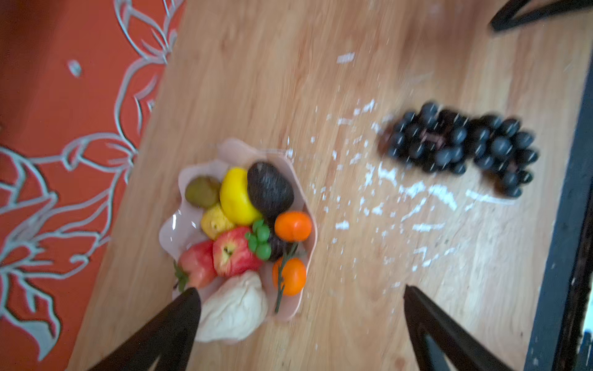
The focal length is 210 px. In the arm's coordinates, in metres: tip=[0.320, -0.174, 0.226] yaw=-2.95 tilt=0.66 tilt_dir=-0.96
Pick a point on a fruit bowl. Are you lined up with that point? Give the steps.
Fruit bowl: pixel (231, 149)
Where the gripper would land if lowered vertically: (345, 235)
Error right in the image ~ -0.164 m
Error up in the image ~ 0.122 m
Image right, in the arm's axes = (cos(yaw), sin(yaw)) = (cos(-2.95), sin(-2.95)) = (-0.982, -0.190)
Image up, in the arm's axes = (-sin(yaw), cos(yaw)) = (0.190, -0.982)
Move = error right * image right + error up * image up = -0.164 * (-0.982, -0.190) + 0.122 * (0.190, -0.982) = (0.184, -0.089) m
Target = tip + move = (0.320, -0.174) + (0.184, -0.089) = (0.504, -0.263) m
Distance to move = sqrt(0.184**2 + (-0.089)**2) = 0.204 m
Lined up (within 0.02 m)? 0.204 >= 0.02, so no
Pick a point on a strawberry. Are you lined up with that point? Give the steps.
Strawberry: pixel (196, 265)
Where the gripper would land if lowered vertically: (345, 235)
Error right in the image ~ -0.198 m
Error up in the image ~ -0.036 m
Image right, in the arm's axes = (cos(yaw), sin(yaw)) = (cos(-2.95), sin(-2.95)) = (-0.982, -0.190)
Image up, in the arm's axes = (-sin(yaw), cos(yaw)) = (0.190, -0.982)
Move = error right * image right + error up * image up = -0.198 * (-0.982, -0.190) + (-0.036) * (0.190, -0.982) = (0.188, 0.073) m
Target = tip + move = (0.320, -0.174) + (0.188, 0.073) = (0.508, -0.101) m
Distance to move = sqrt(0.188**2 + 0.073**2) = 0.202 m
Lined up (within 0.02 m)? 0.202 >= 0.02, so no
